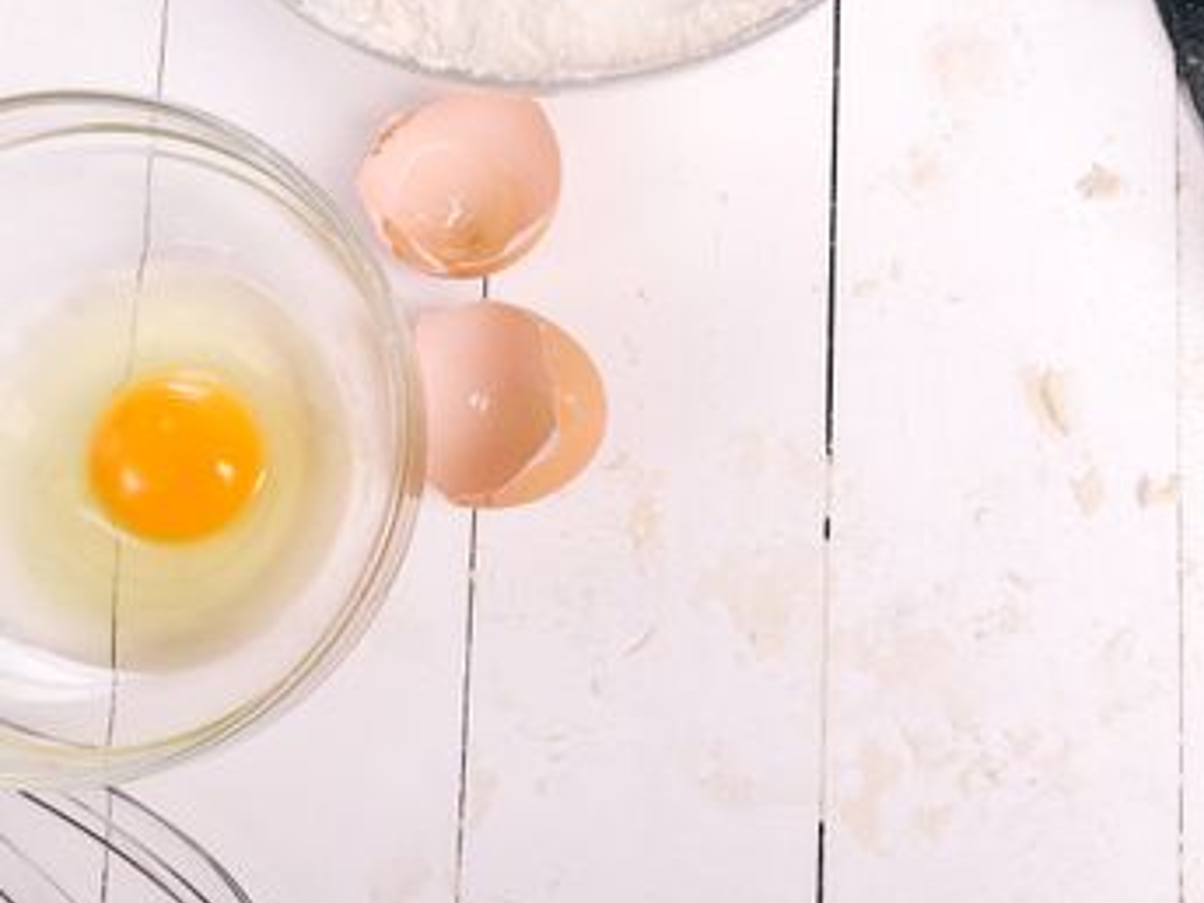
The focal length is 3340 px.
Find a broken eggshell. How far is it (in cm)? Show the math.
Pixel: (505, 404)
Edge pixels: (467, 306), (540, 498)
Apparent size = sqrt((540 - 467)^2 + (498 - 306)^2) = 205 px
True size ≈ 4.6 cm
Depth = focal length * true size / apparent size = 3340 * 4.6 / 205 = 74.9 cm
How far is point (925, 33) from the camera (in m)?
0.772
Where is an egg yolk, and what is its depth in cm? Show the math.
Pixel: (176, 456)
Edge pixels: (96, 495), (253, 421)
Apparent size = sqrt((253 - 96)^2 + (495 - 421)^2) = 174 px
True size ≈ 3.8 cm
Depth = focal length * true size / apparent size = 3340 * 3.8 / 174 = 72.9 cm
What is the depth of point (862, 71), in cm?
77.2
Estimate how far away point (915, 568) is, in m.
0.764
